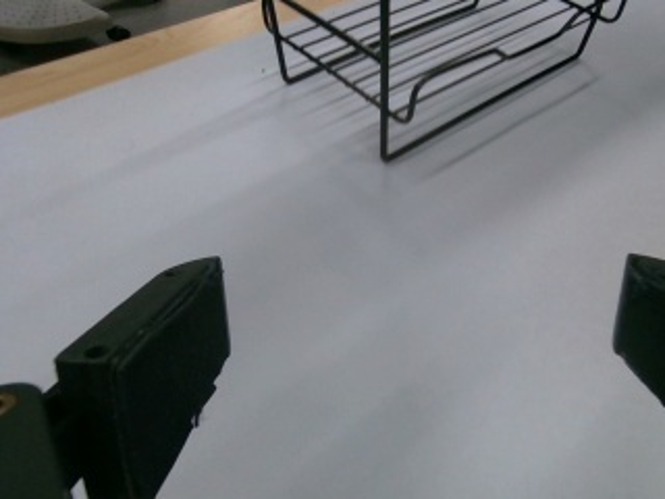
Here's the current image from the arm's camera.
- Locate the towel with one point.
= No towel visible.
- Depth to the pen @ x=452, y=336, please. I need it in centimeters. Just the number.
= Pen not found.
